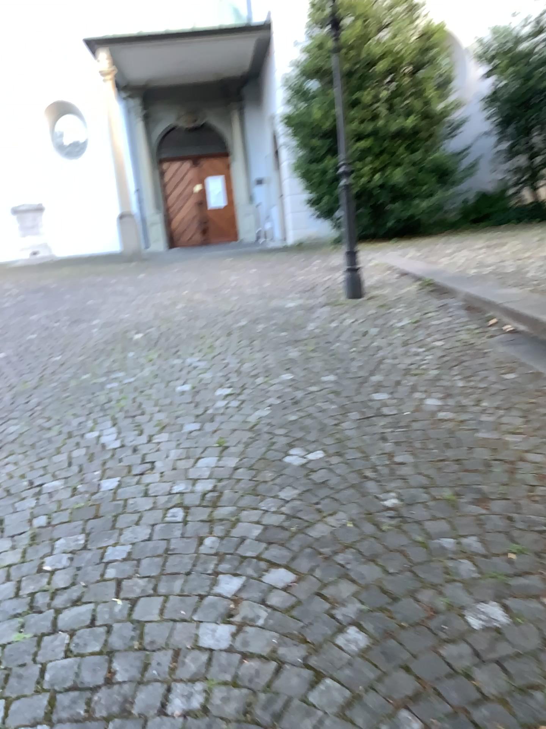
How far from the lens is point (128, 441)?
10.1 feet

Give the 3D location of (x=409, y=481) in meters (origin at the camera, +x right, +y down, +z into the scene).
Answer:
(0.56, 0.51, 2.46)

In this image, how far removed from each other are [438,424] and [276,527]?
112 centimetres

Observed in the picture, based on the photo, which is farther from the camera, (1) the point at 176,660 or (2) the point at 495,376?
(2) the point at 495,376

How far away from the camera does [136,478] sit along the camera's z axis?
269cm

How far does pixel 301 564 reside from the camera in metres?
2.01

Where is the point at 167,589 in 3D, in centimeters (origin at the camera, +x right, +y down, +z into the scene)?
(-33, 75, 194)

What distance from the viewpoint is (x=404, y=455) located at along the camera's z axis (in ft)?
8.79

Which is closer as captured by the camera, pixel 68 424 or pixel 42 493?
pixel 42 493

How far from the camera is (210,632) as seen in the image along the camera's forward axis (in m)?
1.75

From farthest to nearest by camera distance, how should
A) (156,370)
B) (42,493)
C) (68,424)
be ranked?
(156,370)
(68,424)
(42,493)

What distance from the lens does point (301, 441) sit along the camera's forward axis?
290cm

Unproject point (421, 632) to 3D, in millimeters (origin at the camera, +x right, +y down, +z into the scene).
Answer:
(413, 763, 1674)

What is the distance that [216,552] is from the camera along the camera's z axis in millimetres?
2115

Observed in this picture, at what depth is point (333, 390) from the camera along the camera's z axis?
3.51 m

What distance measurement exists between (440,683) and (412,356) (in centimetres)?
266

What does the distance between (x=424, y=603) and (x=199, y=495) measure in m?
1.05

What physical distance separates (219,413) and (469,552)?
1.66 metres

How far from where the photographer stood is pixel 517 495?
2.26 m

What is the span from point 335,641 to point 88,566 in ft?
3.04

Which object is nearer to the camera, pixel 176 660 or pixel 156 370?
pixel 176 660

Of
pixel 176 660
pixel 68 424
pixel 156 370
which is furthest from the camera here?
pixel 156 370

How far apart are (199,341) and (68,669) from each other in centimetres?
325
